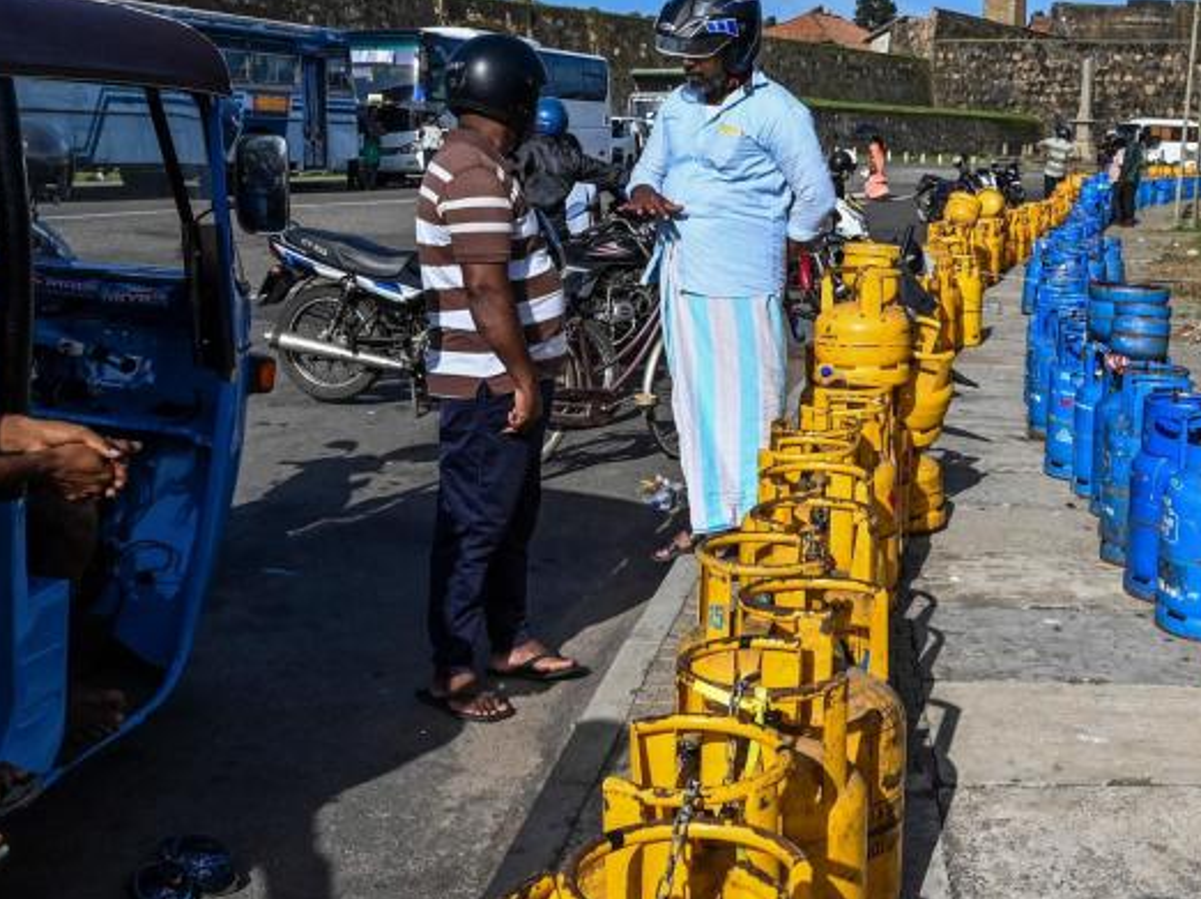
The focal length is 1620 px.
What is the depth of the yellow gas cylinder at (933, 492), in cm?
719.9
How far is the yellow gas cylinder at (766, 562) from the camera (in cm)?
386.1
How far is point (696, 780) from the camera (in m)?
2.61
